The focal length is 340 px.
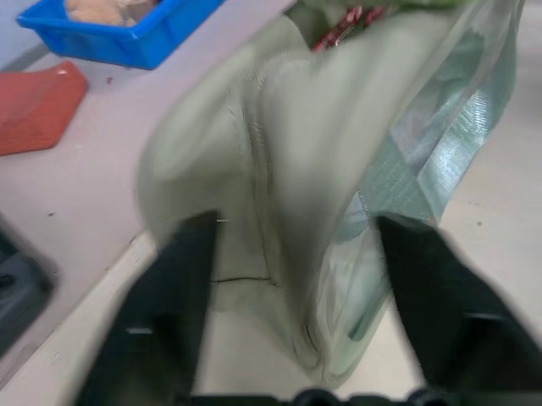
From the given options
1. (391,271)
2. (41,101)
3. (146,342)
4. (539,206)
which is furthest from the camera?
(41,101)

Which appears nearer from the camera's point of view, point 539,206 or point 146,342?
point 146,342

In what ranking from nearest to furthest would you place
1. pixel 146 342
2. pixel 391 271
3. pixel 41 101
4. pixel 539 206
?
1. pixel 146 342
2. pixel 391 271
3. pixel 539 206
4. pixel 41 101

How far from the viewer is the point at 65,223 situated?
0.30 m

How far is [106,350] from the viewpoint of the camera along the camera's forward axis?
0.06m

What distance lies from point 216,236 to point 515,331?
0.08 meters

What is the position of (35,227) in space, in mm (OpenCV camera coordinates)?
(-220, 22, 308)

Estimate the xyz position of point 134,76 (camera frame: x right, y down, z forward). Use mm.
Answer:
(-177, -166, 429)

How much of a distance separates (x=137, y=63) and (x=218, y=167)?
39.1 cm

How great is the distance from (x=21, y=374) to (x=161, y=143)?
8.88 inches

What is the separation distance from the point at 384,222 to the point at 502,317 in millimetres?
43

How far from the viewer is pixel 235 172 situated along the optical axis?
108mm

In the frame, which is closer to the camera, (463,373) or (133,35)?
(463,373)

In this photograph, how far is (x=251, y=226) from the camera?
0.12 metres

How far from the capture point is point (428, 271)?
0.08m

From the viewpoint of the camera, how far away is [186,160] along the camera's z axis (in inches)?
4.15

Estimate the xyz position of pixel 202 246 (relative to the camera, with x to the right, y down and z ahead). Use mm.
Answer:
(-19, 12, 93)

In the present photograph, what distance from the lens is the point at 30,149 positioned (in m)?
0.37

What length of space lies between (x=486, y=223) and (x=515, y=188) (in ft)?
0.13

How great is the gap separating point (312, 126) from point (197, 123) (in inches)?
1.48

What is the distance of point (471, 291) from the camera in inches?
2.79

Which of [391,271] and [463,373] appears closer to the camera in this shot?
[463,373]

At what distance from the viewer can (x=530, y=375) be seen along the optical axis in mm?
58
